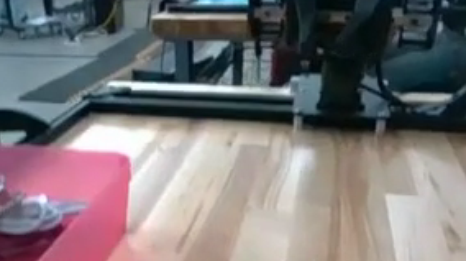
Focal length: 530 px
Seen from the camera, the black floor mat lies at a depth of 4215 millimetres.
